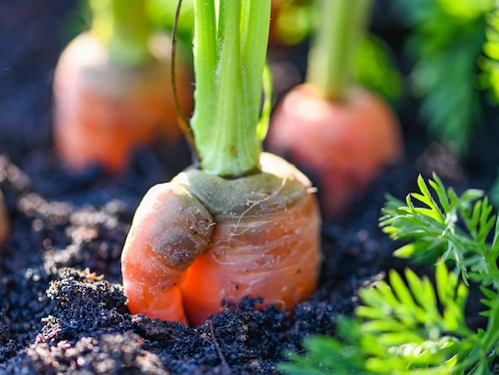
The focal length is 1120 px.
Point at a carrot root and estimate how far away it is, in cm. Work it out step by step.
Location: (229, 242)
Opposite edges: (123, 270), (318, 216)
Span in pixels = √((318 − 123)² + (270 − 216)²) = 202 px
Real span ≈ 5.2 cm
Depth = focal length × real span / span in pixels = 1120 × 5.2 / 202 = 28.8 cm
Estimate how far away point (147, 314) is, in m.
0.288
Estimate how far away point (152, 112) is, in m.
0.375
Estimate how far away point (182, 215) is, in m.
0.280
